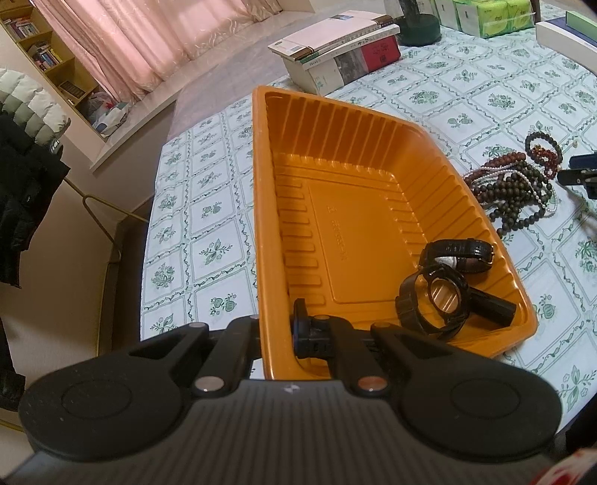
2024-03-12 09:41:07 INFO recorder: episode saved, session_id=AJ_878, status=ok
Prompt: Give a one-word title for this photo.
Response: Tabletop

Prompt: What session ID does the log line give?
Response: The session ID in the log line is AJ_878.

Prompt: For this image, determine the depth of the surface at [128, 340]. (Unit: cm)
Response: 108

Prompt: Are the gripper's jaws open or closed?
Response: The gripper's jaws look open, with a gap between the fingertips.

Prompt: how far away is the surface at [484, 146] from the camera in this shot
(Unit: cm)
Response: 28

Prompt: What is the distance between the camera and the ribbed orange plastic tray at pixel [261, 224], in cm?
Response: 14

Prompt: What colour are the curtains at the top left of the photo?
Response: Pale pink

